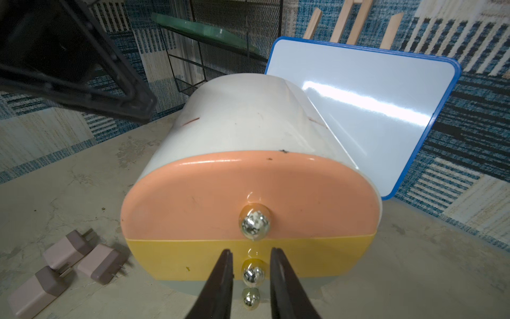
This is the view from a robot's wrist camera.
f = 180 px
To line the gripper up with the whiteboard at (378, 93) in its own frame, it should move 20.5 centimeters to the right and 4.5 centimeters up.
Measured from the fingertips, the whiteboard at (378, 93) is 32.3 centimeters away.
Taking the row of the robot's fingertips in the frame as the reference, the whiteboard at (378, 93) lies above it.
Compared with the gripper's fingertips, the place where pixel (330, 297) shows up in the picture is lower.
